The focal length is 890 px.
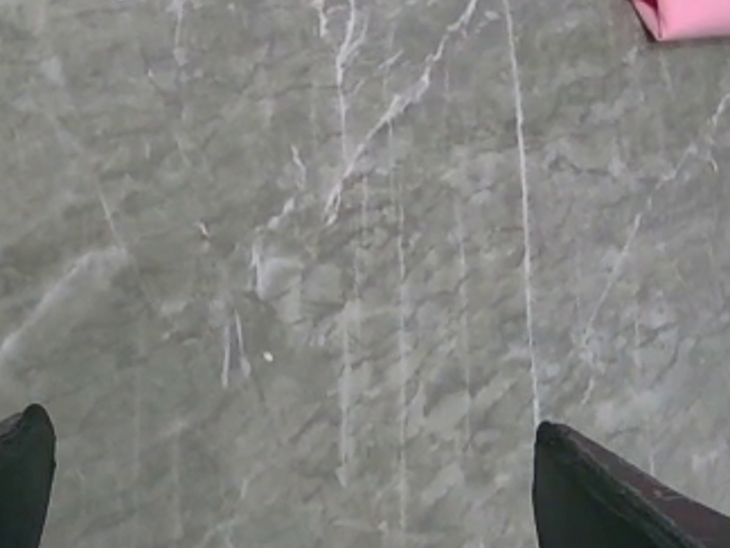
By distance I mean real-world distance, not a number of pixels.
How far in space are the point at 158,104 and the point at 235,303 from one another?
3.34 inches

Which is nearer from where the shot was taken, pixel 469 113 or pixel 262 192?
pixel 262 192

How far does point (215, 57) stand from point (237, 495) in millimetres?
180

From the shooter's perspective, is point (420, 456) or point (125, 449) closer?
point (125, 449)

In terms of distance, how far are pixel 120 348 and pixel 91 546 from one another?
0.233ft

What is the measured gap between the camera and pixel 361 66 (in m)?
0.414

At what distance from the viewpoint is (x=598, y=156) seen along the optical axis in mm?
487

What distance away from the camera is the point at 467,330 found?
16.01 inches

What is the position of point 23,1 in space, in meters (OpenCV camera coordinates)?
(-0.129, -0.103, 0.334)

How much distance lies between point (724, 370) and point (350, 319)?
24.4cm

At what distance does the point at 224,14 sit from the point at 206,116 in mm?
50

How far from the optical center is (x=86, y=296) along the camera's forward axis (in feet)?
1.037

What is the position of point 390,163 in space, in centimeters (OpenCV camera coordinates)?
(1.1, -5.0, 40.8)

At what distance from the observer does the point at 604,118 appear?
499mm

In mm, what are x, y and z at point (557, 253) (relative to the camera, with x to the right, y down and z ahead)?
(97, -10, 451)

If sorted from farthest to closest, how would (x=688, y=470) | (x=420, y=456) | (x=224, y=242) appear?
(x=688, y=470)
(x=420, y=456)
(x=224, y=242)

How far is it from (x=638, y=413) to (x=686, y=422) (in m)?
0.037

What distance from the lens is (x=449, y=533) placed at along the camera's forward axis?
37.3 cm

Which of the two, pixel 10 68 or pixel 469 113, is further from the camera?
pixel 469 113

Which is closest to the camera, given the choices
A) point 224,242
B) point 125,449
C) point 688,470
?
point 125,449

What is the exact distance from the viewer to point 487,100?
453 mm

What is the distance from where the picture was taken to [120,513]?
302 mm

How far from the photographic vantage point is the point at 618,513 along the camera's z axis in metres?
0.106
